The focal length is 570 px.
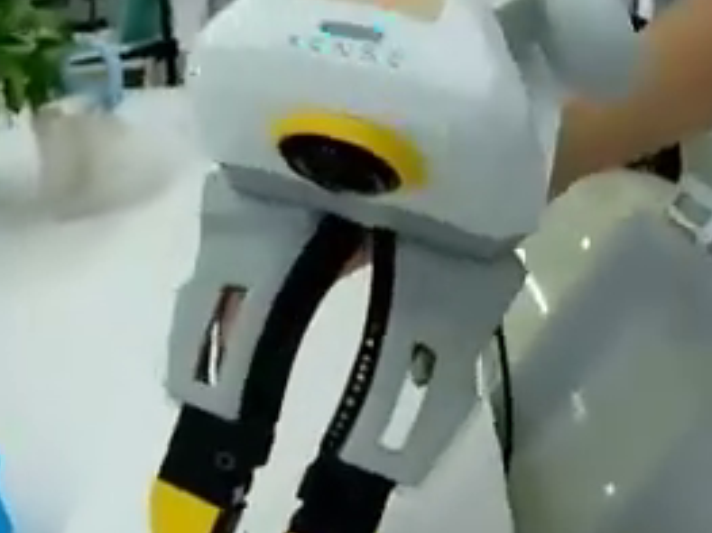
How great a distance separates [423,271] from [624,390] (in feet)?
0.67

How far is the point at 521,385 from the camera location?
1.204ft

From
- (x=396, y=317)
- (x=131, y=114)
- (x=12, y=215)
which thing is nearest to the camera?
(x=396, y=317)

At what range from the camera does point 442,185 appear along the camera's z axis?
0.10m

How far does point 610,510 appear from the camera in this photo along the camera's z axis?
9.81 inches

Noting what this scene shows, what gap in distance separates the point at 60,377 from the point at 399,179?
329mm

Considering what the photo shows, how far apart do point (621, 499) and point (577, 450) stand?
0.05 meters

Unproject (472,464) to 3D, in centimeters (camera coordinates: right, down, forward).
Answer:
(7.0, 10.8, 30.6)

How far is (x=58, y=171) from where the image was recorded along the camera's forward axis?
590mm

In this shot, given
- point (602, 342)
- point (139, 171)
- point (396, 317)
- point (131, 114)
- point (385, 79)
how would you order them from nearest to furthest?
1. point (385, 79)
2. point (396, 317)
3. point (602, 342)
4. point (139, 171)
5. point (131, 114)

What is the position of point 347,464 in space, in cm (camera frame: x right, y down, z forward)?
(-0.1, 4.9, 13.7)

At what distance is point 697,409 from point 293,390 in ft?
0.79

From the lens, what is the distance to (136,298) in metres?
0.44

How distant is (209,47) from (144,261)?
0.46m

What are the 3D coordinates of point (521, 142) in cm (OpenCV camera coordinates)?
(2.7, -2.1, 9.0)

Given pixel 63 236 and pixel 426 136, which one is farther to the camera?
pixel 63 236

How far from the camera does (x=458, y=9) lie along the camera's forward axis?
0.09 metres

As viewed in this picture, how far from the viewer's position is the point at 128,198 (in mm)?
667

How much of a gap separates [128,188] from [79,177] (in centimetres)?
10.3

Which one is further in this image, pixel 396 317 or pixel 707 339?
pixel 707 339

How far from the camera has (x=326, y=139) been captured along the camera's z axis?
9.4cm

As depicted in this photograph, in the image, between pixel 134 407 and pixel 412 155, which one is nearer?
pixel 412 155

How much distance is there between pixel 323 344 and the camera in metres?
0.40
